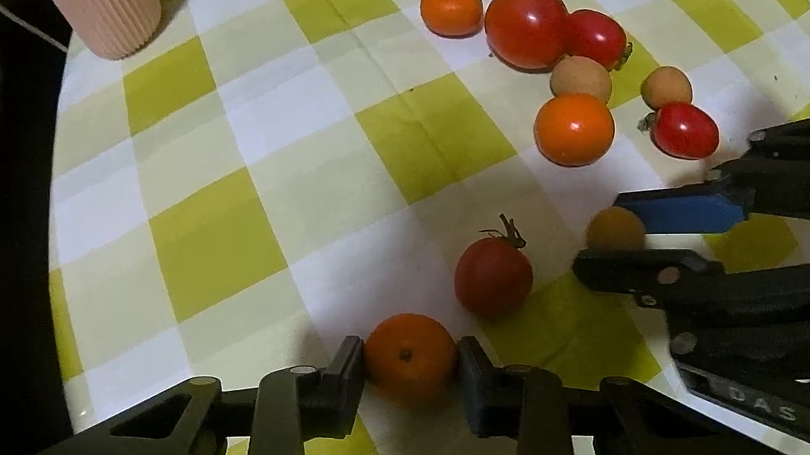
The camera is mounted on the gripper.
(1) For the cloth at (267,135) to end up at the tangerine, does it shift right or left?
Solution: right
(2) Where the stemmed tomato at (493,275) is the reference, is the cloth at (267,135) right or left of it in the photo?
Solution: left
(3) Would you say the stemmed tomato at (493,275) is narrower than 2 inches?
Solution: yes
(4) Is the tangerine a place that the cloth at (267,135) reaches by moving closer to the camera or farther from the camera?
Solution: closer
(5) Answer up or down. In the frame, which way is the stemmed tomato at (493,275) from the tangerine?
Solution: up
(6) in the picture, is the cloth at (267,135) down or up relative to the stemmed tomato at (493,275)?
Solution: up
